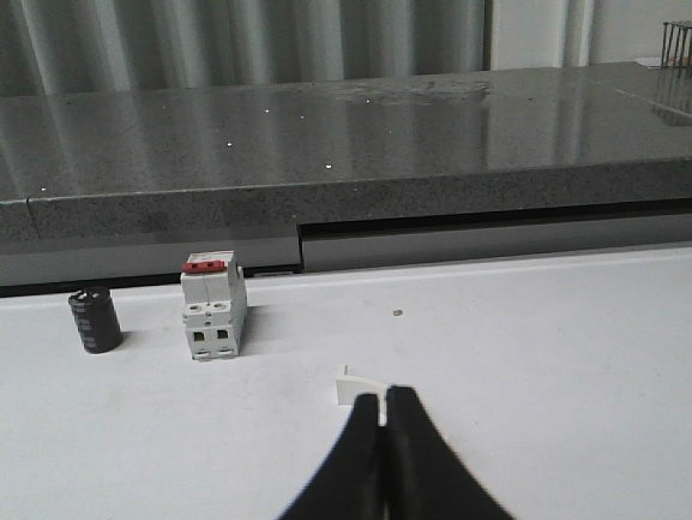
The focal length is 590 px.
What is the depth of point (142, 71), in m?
1.02
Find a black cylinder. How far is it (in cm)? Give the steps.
Position in the image: (91, 306)
Endpoints: (86, 288), (107, 350)
Span in pixels = sqrt((107 - 86)^2 + (350 - 288)^2) = 65 px
True span: about 5.3 cm
Depth = focal length * true span / span in pixels = 590 * 5.3 / 65 = 48.1 cm
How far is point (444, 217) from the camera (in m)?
0.59
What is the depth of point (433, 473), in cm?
8.2
